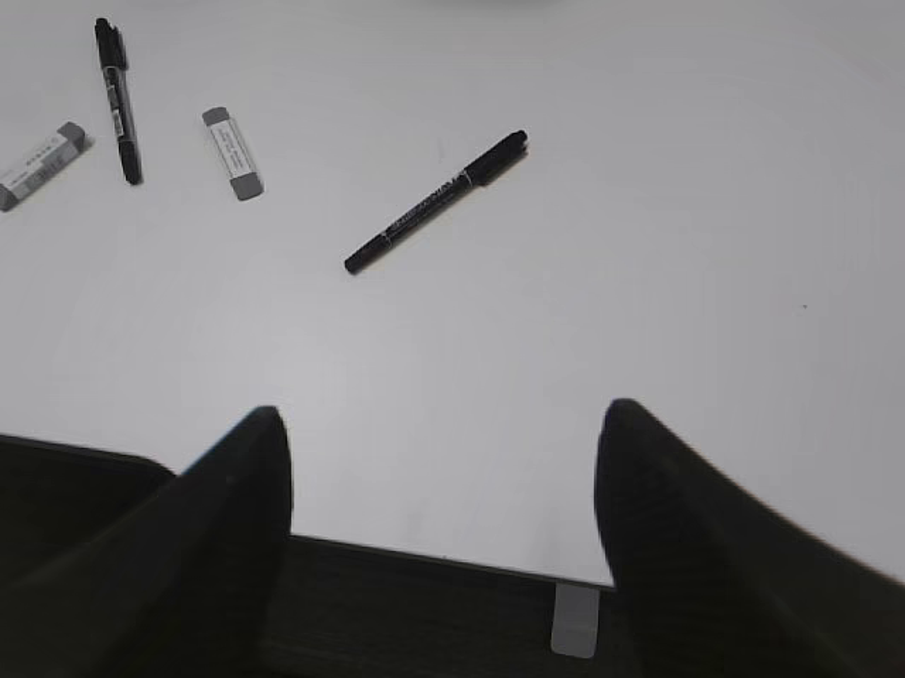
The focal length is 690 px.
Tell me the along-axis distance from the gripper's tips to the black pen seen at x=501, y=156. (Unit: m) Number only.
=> 0.309
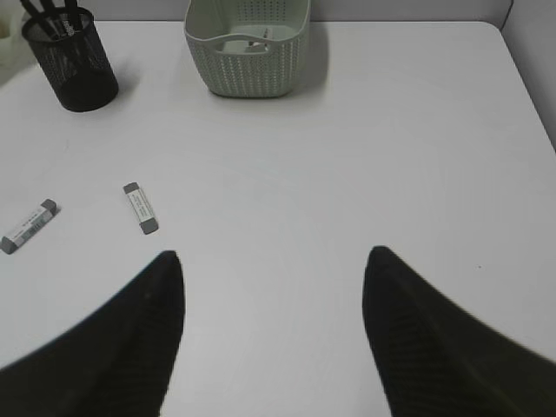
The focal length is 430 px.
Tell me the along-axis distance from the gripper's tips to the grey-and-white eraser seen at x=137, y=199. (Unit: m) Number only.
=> 0.306
